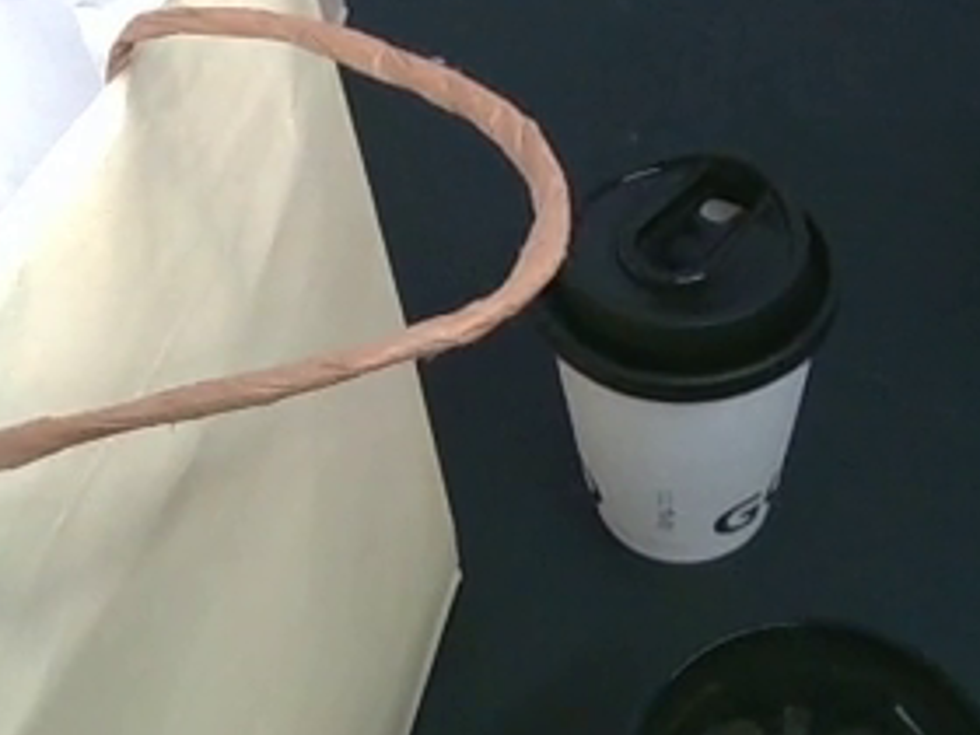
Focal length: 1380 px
Prompt: Hit the black lid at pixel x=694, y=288 from its left side, as seen in the image: would it move toward the picture's middle?
Response: No

Prompt: Would cropping away the left half of this picture keep the black lid in view?
Response: Yes

